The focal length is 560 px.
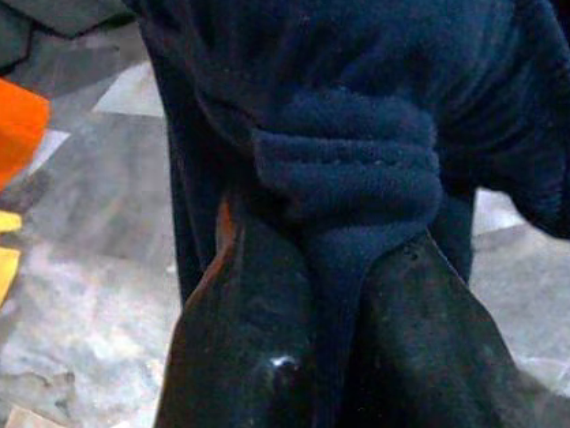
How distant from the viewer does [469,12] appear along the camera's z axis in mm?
68

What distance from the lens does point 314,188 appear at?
67 millimetres

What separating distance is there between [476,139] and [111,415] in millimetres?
966

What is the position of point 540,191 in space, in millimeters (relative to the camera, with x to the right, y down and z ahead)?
(45, -4, 98)

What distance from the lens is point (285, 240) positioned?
0.221 ft

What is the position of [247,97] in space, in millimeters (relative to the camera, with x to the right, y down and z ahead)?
(-5, -16, 74)

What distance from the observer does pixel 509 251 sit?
792 millimetres

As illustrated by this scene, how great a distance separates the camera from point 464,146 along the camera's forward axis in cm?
9.0

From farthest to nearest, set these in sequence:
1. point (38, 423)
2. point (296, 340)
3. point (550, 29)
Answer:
point (38, 423) → point (550, 29) → point (296, 340)

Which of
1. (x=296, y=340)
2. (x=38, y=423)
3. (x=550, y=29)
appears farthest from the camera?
(x=38, y=423)

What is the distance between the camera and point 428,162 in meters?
0.07

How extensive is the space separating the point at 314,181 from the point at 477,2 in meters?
0.03

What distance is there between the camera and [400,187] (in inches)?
2.65

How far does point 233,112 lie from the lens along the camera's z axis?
8.0cm

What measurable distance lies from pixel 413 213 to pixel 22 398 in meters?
1.11

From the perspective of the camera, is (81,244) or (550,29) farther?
(81,244)

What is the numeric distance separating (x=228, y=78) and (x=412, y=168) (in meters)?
0.03

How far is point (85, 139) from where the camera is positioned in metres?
1.16

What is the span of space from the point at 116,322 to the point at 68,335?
0.342 feet

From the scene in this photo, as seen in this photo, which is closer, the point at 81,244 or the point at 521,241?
the point at 521,241

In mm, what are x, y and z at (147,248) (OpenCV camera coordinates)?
(-250, 63, 1010)

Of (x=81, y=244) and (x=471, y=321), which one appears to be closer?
(x=471, y=321)
